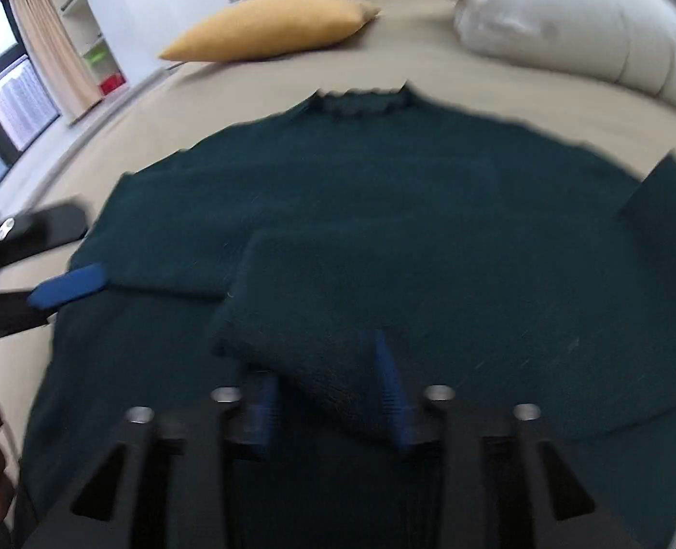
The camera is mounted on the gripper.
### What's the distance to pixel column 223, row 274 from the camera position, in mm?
165 millimeters

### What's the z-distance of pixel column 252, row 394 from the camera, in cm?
8.3 centimeters

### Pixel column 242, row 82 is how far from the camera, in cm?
44.1 centimeters

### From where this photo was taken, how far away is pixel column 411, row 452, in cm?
6.4 centimeters

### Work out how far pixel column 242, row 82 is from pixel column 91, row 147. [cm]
50.8 centimeters

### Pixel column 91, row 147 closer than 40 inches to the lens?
yes

